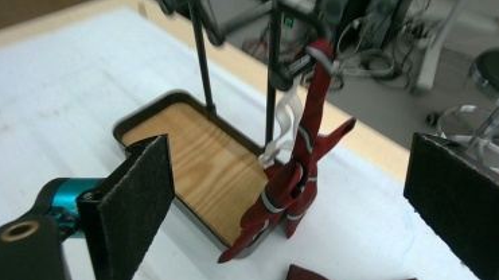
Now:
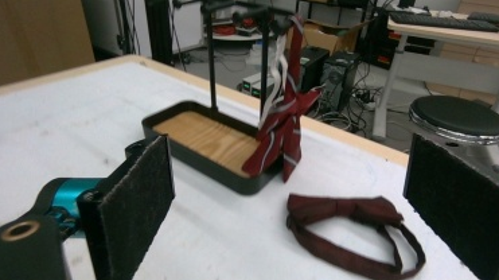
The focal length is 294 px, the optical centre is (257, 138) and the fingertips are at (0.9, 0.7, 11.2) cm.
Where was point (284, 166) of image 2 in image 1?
[288, 225]
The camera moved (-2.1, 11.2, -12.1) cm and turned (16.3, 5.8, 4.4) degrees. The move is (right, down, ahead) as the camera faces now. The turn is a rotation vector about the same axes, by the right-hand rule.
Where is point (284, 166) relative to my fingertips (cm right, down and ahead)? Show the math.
Match in image 1: (288, 225)
Lens distortion: small
With the camera's turn undone = (288, 225) rotated by (-16.3, -5.8, -4.4) degrees = (271, 324)
Parallax in y = 324 − 166 = 158 px
Pixels from centre = 324 − 138 = 186 px
Depth = (focal length × move down − pixels from centre × move ahead) / parallax = (294 × 11.2 − 186 × (-12.1)) / 158 = (3292.8 − (-2250.6)) / 158 = 5543.4 / 158 = 35.1 cm
Right of the camera = (x − centre x) × depth / focal length = (284 − 257) × 35.1 / 294 = 3.2 cm
Down from the camera = (y − centre y) × depth / focal length = (166 − 138) × 35.1 / 294 = 3.3 cm
From the fingertips = (right, down, depth) − fingertips = (3.2, 3.3, 35.1) − (0.9, 0.7, 11.2) = (2.3, 2.6, 23.9) cm
Between the fingers? no
